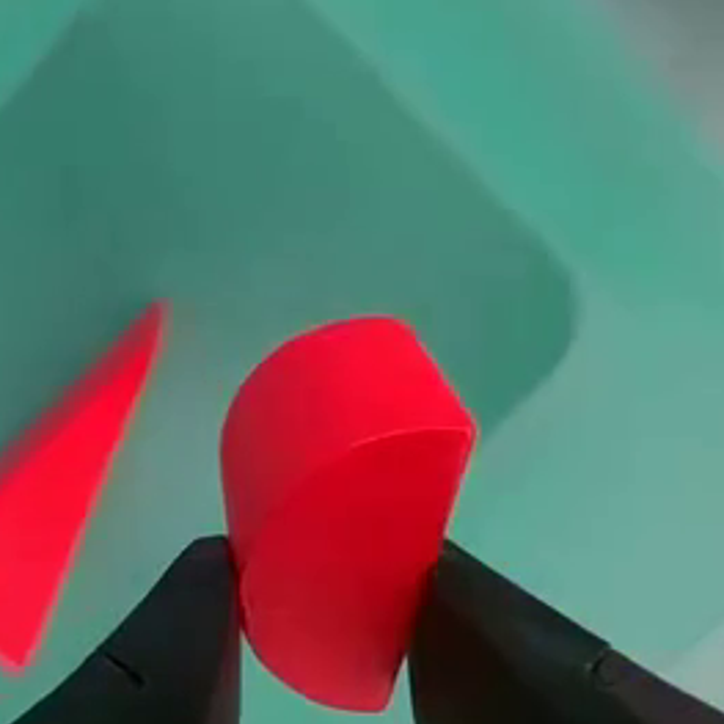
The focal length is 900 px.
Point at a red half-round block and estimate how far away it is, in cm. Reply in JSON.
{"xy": [350, 428], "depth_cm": 8.7}
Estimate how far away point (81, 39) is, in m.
0.149
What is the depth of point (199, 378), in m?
0.170
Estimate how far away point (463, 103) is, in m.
0.156
